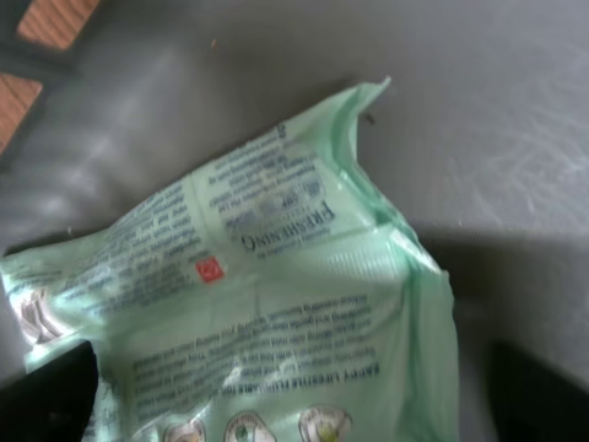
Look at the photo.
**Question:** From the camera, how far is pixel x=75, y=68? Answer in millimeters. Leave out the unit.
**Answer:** 99

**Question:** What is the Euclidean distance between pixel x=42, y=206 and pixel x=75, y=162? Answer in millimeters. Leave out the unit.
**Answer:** 19

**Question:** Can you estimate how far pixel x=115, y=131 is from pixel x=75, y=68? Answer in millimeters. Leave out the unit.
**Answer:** 18

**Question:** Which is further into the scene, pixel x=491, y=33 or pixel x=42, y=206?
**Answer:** pixel x=42, y=206

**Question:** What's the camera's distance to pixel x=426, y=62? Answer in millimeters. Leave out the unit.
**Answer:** 89

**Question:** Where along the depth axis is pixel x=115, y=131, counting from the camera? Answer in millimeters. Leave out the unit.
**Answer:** 108

